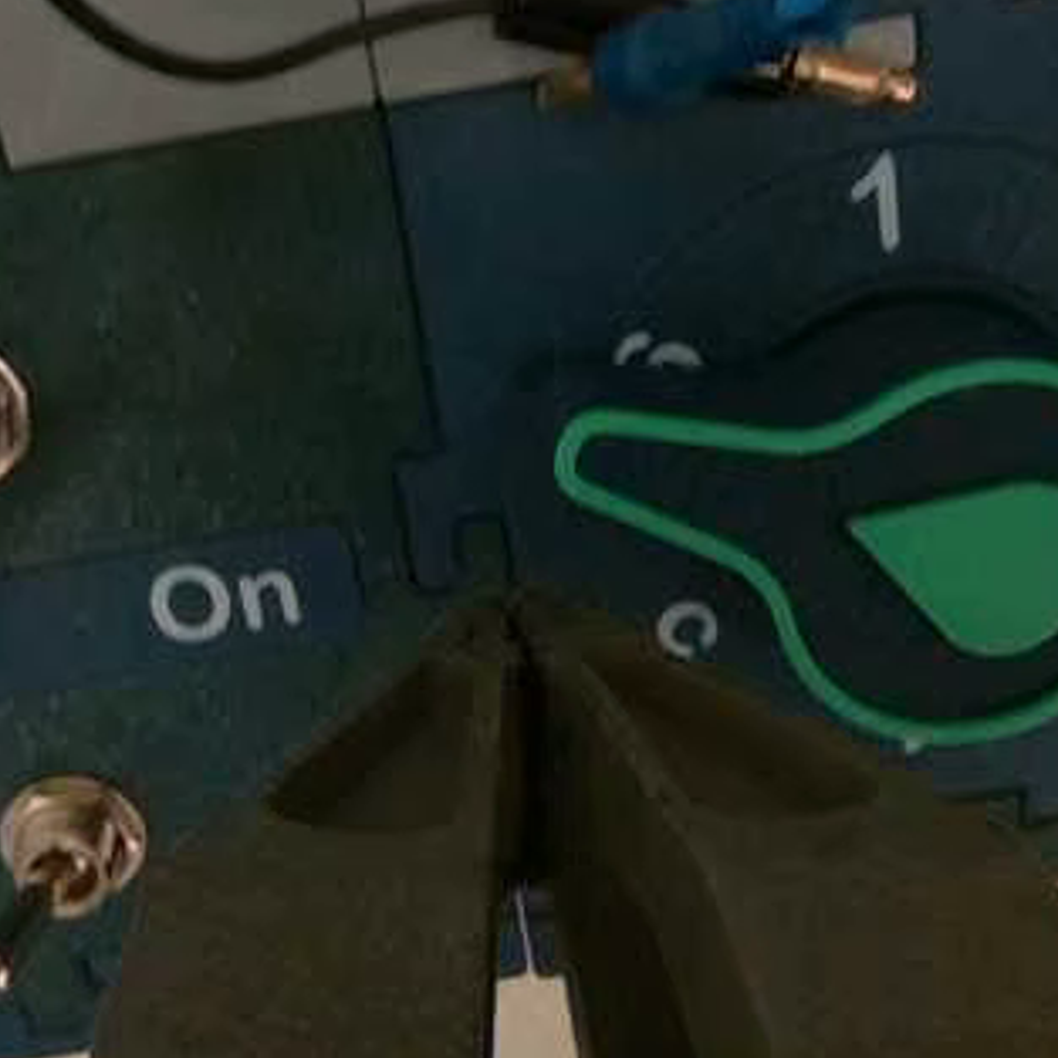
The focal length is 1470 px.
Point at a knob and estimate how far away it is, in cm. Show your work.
Location: (934, 562)
Endpoints: (778, 639), (988, 358)
Size in pixels = sqrt((988 - 778)^2 + (639 - 358)^2) = 351 px
True size: about 3.4 cm
Depth = focal length * true size / size in pixels = 1470 * 3.4 / 351 = 14.2 cm
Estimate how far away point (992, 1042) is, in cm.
7.0
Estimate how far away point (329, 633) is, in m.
0.165
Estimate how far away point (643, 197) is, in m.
0.151
